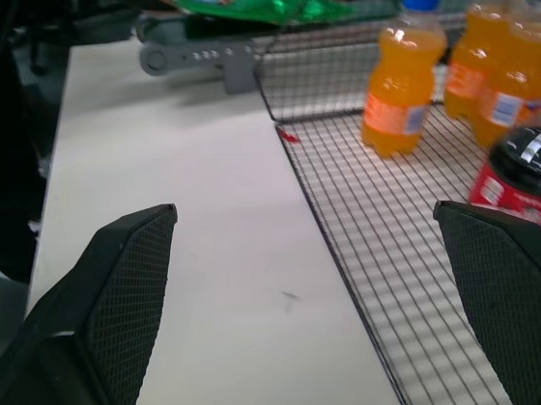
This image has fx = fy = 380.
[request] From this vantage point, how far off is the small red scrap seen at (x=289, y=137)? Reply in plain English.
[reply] The distance between the lens and the small red scrap seen at (x=289, y=137) is 43.5 cm.
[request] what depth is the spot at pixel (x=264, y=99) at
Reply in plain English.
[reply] Relative to the camera, the spot at pixel (x=264, y=99) sits at a depth of 48.9 cm.
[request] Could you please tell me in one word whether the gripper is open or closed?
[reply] Open
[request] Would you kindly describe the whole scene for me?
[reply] The view looks across a white tabletop, with two dark, textured gripper fingers at the lower left and right edges. On the right, several bottles of orange liquid and a red container with a black top sit on a wire mesh surface. Something shiny and green and a grey piece with holes are near the top, and the background is dark.
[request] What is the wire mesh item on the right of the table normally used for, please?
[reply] It is normally used for holding or storing items.
